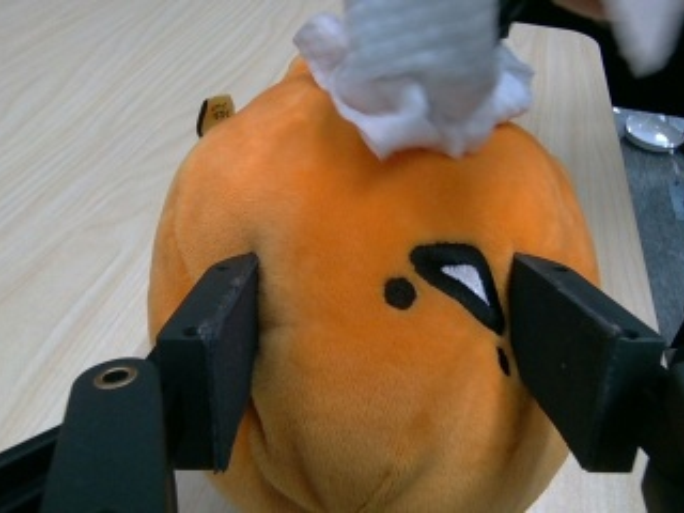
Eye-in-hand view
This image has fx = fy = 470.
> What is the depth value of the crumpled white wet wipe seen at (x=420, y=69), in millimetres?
The crumpled white wet wipe seen at (x=420, y=69) sits about 84 mm away.
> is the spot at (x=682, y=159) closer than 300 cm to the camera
yep
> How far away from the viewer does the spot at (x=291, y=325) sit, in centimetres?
The spot at (x=291, y=325) sits about 8.6 cm away.
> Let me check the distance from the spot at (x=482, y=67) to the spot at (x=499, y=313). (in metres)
Roughly 0.046 m.
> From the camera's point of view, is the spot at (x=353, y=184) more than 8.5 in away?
nope
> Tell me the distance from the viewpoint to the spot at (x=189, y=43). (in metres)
Around 0.349 m.
